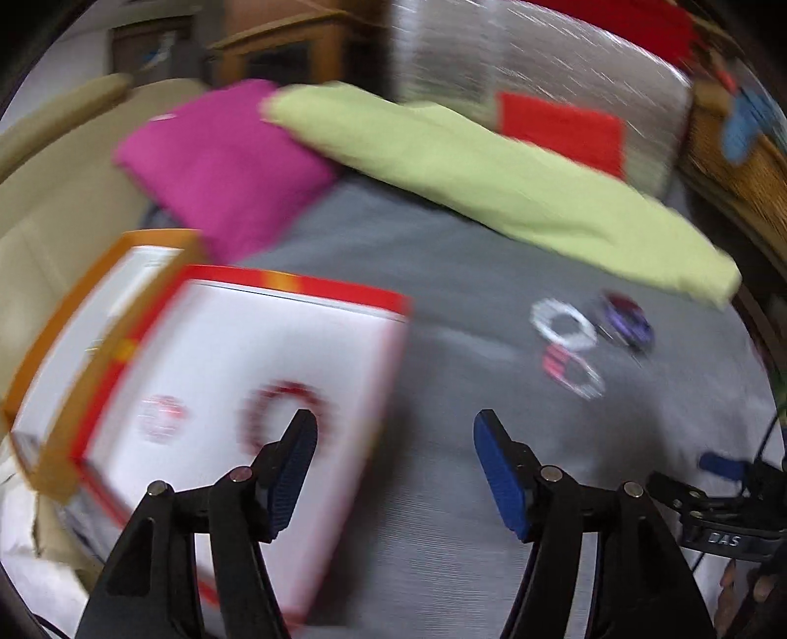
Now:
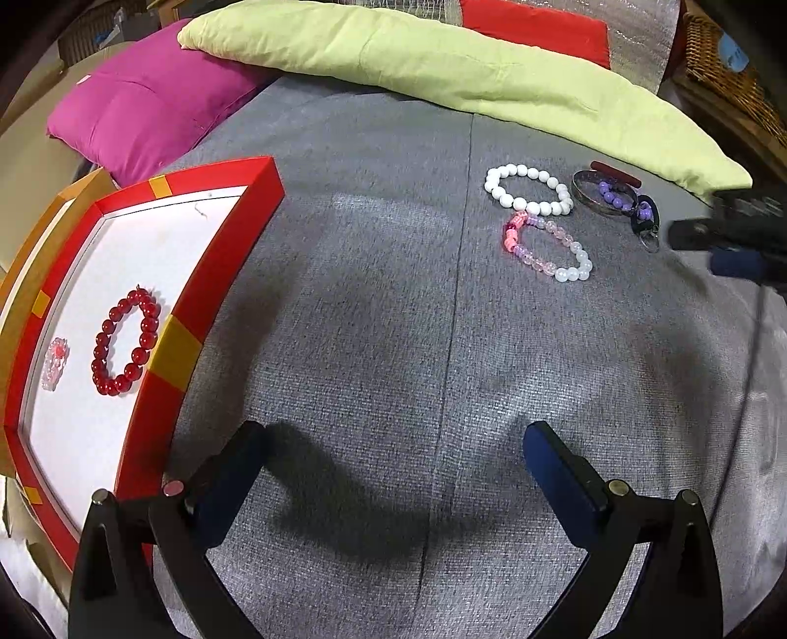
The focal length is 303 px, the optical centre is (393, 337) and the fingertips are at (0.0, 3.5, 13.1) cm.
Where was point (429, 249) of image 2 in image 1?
[504, 375]
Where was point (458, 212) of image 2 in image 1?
[518, 345]
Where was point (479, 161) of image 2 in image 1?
[529, 299]
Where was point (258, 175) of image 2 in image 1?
[398, 308]
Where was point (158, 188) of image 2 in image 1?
[280, 282]
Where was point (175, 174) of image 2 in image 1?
[304, 278]
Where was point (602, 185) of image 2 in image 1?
[614, 317]
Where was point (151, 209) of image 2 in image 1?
[267, 296]
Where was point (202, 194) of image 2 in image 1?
[332, 302]
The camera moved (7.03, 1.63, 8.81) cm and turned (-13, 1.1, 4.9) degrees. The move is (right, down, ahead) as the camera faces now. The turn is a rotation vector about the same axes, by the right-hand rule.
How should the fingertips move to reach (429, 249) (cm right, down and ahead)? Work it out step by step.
Same point in image 1: (504, 375)
Lens distortion: too large to triangulate
Estimated depth ≈ 15.4 cm
Right of the camera = (x − centre x) × depth ÷ focal length = (429 − 393) × 15.4 ÷ 303 = 1.8 cm
Down from the camera = (y − centre y) × depth ÷ focal length = (249 − 337) × 15.4 ÷ 303 = -4.5 cm
From the fingertips = (right, down, depth) − fingertips = (1.8, -4.5, 15.4) − (0.0, 3.5, 13.1) = (1.8, -8.0, 2.3) cm
Would the fingertips close on that exact spot? no
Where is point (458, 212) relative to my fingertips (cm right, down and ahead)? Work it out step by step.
Same point in image 1: (518, 345)
Lens distortion: too large to triangulate
Estimated depth ≈ 17.1 cm
Right of the camera ≈ 4.0 cm
Down from the camera ≈ -7.7 cm
From the fingertips = (right, down, depth) − fingertips = (4.0, -7.7, 17.1) − (0.0, 3.5, 13.1) = (4.0, -11.2, 4.0) cm
Would the fingertips close on that exact spot? no
